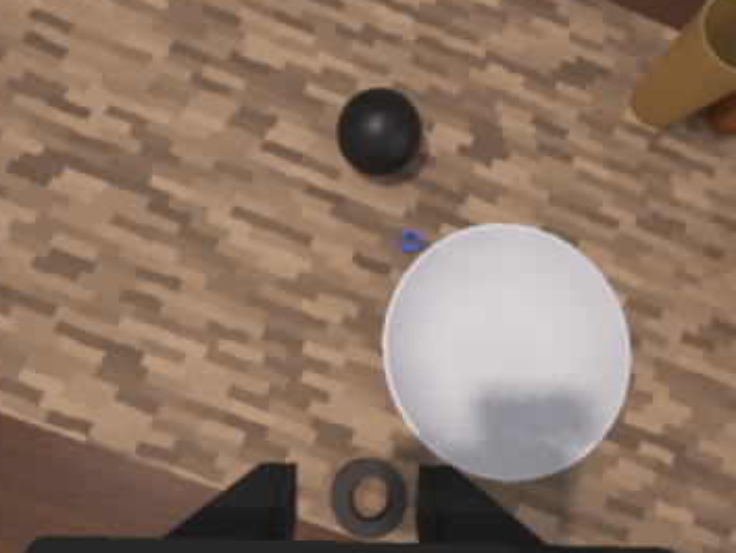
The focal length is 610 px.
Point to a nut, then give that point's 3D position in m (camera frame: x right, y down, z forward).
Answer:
(411, 234), at (0.036, -0.033, 0.491)

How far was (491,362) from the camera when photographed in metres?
0.48

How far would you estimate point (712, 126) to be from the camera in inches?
21.21

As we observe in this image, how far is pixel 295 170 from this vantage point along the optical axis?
19.57 inches

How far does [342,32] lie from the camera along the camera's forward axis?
1.728 feet

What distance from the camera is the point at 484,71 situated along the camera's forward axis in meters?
0.54

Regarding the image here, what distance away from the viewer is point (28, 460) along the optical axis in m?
1.17

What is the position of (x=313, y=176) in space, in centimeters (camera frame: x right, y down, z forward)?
(-4.4, -8.1, 49.8)

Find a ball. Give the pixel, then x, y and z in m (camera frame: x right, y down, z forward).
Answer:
(378, 132), at (0.008, -0.104, 0.444)

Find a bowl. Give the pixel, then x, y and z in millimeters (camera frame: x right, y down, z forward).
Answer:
(507,351), at (113, 61, 486)

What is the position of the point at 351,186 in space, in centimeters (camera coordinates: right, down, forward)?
(-1.3, -7.3, 50.0)

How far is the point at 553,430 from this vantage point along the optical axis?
1.492 feet

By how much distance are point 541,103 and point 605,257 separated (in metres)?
0.15

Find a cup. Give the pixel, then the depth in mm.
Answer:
(697, 69), 457 mm

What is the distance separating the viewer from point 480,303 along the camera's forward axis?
49.1 cm
